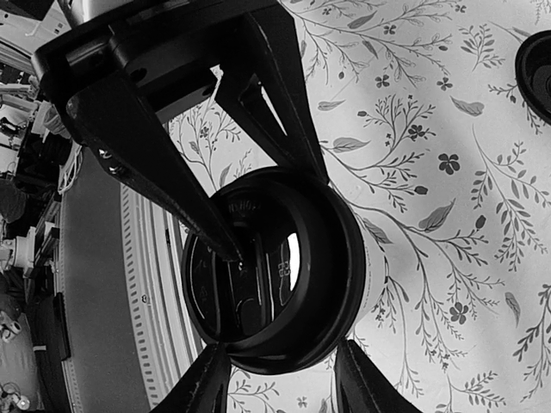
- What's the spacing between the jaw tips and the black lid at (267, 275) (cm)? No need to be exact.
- That's about 3 cm.
